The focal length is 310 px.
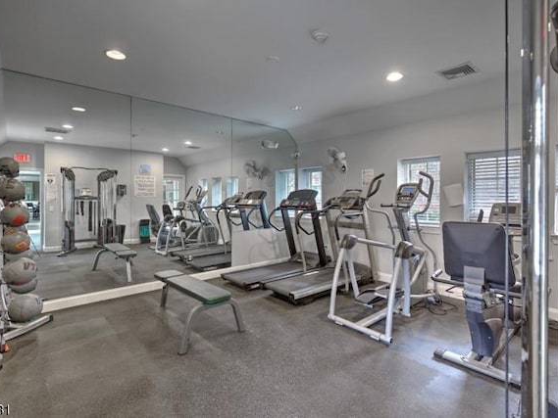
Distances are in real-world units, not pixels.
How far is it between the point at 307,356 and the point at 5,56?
4112 mm

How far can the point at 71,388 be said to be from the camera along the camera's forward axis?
215 centimetres

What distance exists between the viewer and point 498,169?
4.01 metres

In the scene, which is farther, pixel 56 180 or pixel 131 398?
pixel 56 180

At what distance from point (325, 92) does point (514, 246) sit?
2.90m

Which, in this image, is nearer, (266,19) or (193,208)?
(266,19)

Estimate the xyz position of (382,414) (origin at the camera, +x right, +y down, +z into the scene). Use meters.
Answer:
(0.65, 1.29, 1.94)

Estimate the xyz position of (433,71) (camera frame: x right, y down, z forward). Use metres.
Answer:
(1.71, -1.52, 3.44)

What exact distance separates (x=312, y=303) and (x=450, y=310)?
5.43 feet

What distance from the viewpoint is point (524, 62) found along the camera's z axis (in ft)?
2.46

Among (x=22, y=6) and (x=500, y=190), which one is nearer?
(x=22, y=6)

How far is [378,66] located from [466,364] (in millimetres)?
2930

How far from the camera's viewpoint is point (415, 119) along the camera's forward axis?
4603mm

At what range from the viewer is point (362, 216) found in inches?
191

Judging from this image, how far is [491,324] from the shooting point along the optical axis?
244 centimetres

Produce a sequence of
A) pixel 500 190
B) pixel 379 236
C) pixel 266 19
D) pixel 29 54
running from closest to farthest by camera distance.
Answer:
pixel 266 19 → pixel 29 54 → pixel 500 190 → pixel 379 236

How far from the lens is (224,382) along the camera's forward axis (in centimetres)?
225

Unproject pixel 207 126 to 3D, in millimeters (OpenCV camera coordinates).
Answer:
(-1287, -1474, 5458)

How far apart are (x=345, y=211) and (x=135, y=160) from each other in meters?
3.44

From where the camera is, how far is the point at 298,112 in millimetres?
5060

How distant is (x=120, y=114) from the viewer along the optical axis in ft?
14.8

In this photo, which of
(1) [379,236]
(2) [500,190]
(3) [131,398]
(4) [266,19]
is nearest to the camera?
(3) [131,398]

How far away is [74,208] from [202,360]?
4134 millimetres
